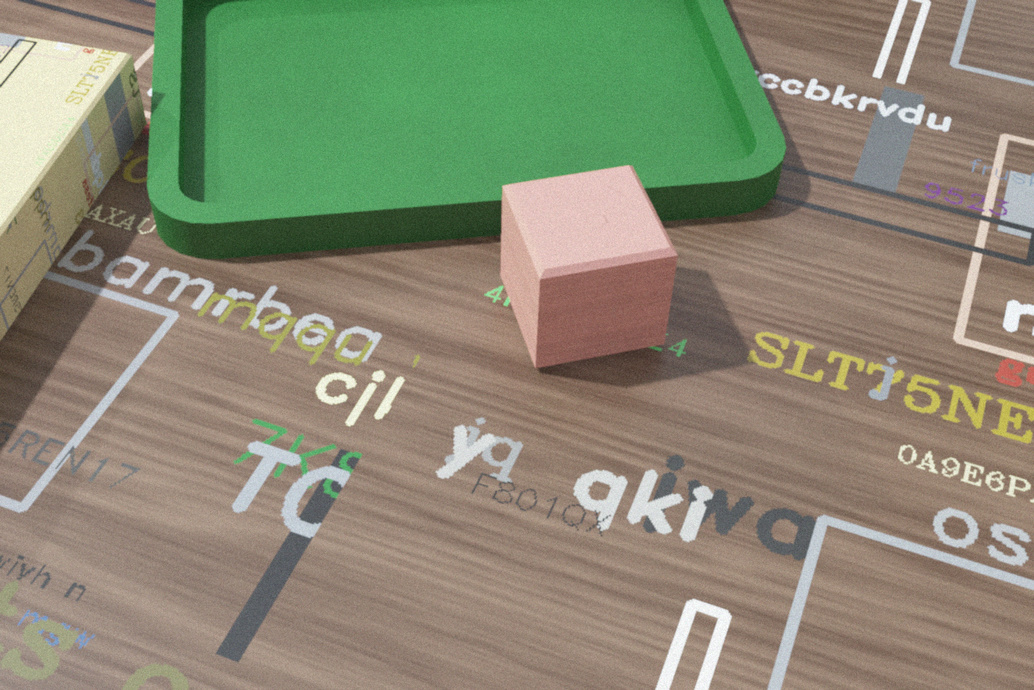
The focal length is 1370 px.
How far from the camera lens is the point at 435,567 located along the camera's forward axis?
260mm

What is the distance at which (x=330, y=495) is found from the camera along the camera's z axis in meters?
0.27

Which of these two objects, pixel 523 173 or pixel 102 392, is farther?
pixel 523 173

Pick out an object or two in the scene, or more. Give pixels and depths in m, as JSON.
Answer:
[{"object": "block", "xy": [586, 265], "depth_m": 0.276}]

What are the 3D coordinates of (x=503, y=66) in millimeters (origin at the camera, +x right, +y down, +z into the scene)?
(-4, -74, 365)

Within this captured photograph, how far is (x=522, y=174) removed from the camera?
0.34m

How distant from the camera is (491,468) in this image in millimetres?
277

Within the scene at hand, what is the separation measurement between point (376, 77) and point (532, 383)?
4.37 inches

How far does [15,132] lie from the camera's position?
31.1cm

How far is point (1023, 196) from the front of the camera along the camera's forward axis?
0.34 metres

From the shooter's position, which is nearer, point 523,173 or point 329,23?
point 523,173

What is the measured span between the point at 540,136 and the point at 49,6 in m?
0.15

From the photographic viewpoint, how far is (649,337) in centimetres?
29.7

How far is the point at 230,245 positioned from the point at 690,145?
0.383ft

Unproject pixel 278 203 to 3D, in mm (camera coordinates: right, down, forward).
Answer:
(-55, -32, 313)

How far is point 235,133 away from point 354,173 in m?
0.03

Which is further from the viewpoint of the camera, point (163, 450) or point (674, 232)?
point (674, 232)

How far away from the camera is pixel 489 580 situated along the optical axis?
25.9 centimetres
